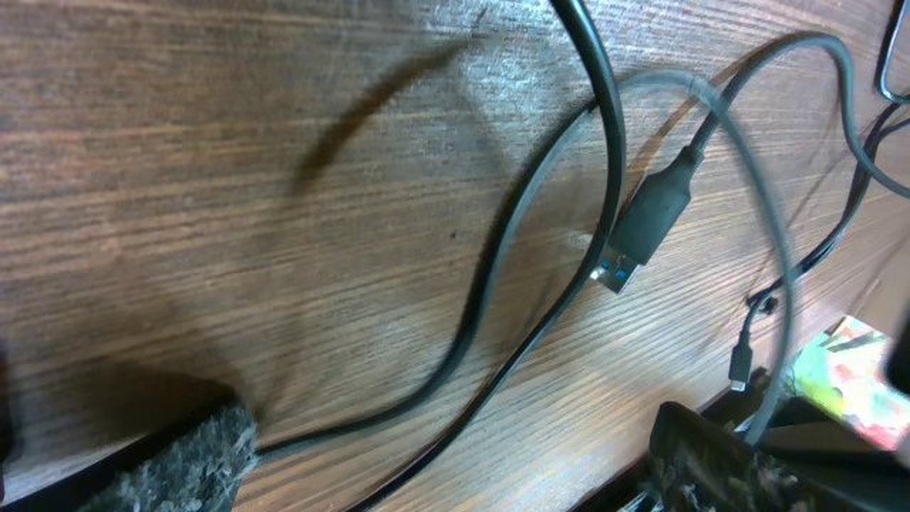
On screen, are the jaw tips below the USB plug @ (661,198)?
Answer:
Yes.
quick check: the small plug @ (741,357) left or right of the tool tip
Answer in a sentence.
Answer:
Relative to the gripper, the small plug @ (741,357) is on the right.
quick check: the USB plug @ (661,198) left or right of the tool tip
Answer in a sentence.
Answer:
Relative to the gripper, the USB plug @ (661,198) is on the right.
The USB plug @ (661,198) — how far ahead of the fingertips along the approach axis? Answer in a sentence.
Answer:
The gripper's remaining advance to be level with the USB plug @ (661,198) is 6.2cm.
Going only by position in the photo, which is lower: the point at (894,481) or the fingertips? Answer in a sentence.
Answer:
The point at (894,481) is lower in the photo.
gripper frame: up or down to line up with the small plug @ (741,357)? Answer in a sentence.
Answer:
In the gripper's own frame, the vertical direction toward the small plug @ (741,357) is down.
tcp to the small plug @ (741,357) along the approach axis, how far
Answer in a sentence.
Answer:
Counting only the direction the gripper points, the small plug @ (741,357) is ahead of the jaw tips by 16.0cm.
